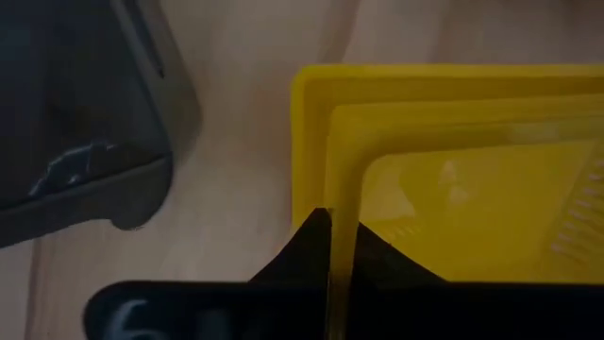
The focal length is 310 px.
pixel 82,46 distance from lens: 14.8 cm
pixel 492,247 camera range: 17.8 cm
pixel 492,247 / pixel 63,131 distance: 24.5 cm
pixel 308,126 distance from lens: 14.4 cm
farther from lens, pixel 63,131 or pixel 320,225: Pixel 63,131
